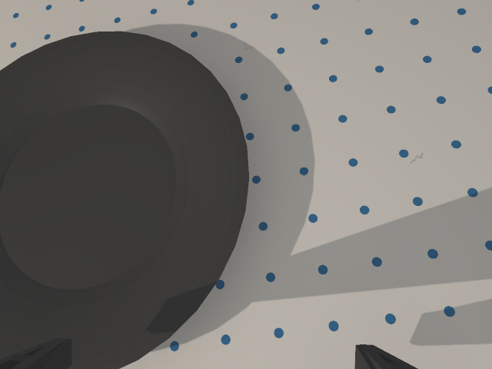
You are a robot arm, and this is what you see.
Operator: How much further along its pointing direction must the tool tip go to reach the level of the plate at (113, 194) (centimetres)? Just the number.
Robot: 4.5
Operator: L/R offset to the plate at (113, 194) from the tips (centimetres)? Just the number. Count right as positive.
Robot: -5.0
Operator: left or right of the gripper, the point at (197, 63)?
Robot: left
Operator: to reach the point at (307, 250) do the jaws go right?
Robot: yes
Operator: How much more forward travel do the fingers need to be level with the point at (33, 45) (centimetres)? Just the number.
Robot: 8.9
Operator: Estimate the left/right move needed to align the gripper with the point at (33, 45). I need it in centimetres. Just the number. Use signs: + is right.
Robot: -11.1
